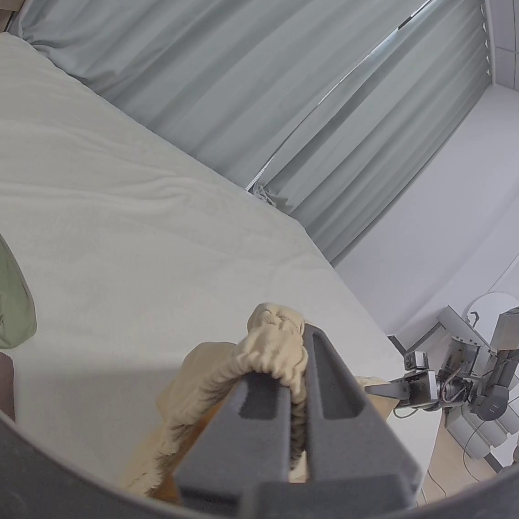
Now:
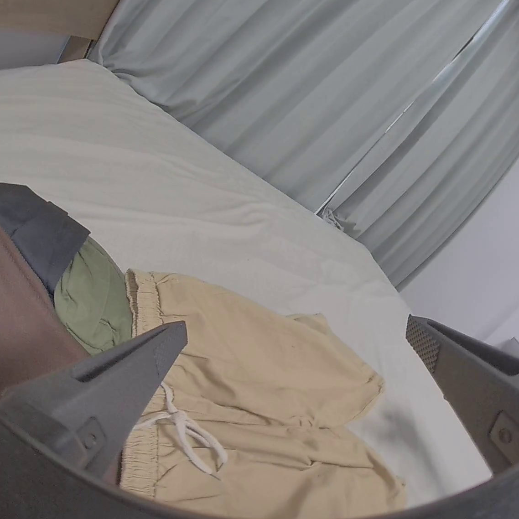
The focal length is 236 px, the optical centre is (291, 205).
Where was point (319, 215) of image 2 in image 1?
[249, 190]
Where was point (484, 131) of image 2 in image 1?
[417, 110]
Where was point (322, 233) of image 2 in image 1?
[250, 208]
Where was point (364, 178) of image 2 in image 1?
[294, 153]
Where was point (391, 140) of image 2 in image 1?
[322, 114]
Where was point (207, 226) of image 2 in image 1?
[111, 200]
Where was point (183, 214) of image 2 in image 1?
[85, 188]
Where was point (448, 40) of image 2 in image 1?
[385, 19]
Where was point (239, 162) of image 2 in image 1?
[163, 137]
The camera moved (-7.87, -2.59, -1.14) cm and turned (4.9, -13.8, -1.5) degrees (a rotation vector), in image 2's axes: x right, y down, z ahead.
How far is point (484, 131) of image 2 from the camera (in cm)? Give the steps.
Match in image 1: (417, 110)
Lens distortion: too large to triangulate
Depth ≈ 144.4 cm
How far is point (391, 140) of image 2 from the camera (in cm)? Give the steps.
Match in image 1: (322, 114)
Lens distortion: too large to triangulate
Depth ≈ 130.1 cm
